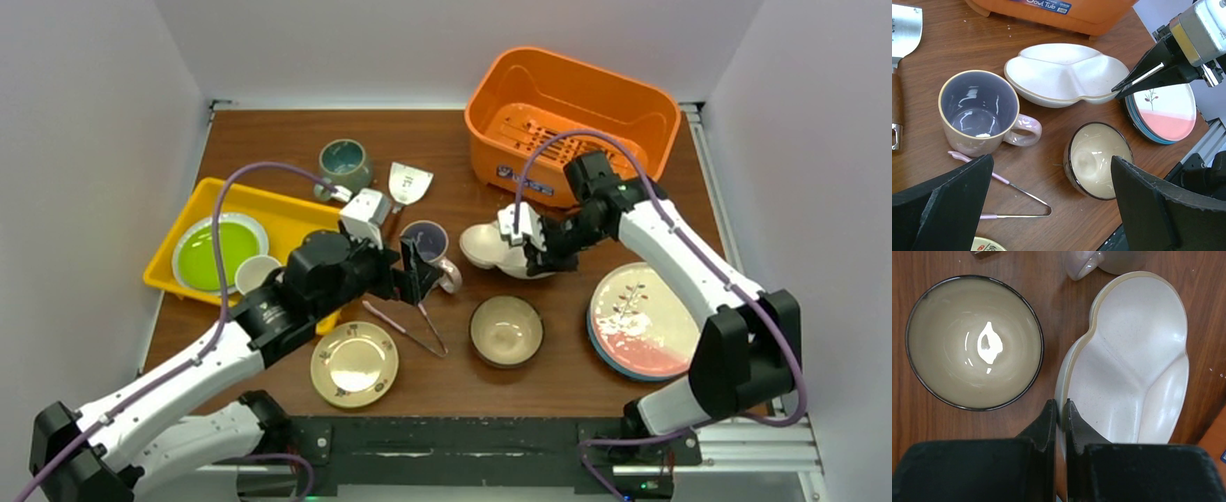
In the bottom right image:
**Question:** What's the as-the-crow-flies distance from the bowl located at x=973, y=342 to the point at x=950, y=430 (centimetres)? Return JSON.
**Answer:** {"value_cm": 12.2}

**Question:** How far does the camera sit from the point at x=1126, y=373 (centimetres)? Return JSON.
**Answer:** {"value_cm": 19.1}

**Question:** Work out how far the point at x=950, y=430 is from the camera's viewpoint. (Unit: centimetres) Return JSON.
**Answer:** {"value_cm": 27.2}

